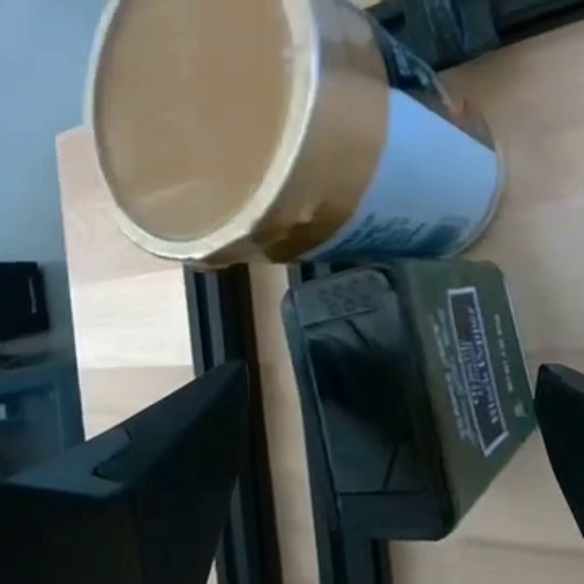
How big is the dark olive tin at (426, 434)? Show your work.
Real span ≈ 5.9 cm
Edges: (385, 263), (450, 531)
Span in the image = √((450 - 385)² + (531 - 263)²) = 276 px
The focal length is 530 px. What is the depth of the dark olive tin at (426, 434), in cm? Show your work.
Distance from the camera = focal length · real span / span in the image = 530 · 5.9 / 276 = 11.3 cm
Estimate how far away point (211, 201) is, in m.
0.093
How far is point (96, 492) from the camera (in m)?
0.057
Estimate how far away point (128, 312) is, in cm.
27.7
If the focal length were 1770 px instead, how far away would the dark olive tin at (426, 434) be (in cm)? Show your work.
Distance from the camera = focal length · real span / span in the image = 1770 · 5.9 / 276 = 37.8 cm
